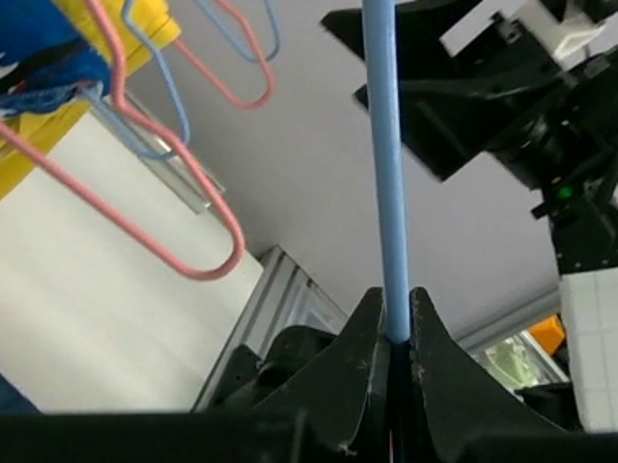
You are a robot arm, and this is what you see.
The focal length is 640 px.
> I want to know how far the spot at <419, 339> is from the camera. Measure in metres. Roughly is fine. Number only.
0.11
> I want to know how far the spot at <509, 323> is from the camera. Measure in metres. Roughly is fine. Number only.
0.90
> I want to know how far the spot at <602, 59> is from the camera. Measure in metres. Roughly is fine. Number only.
0.42
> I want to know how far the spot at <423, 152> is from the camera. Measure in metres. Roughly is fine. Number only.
0.39
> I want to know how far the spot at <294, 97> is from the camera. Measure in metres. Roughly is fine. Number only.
0.81
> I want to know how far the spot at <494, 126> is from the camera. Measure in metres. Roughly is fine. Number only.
0.38
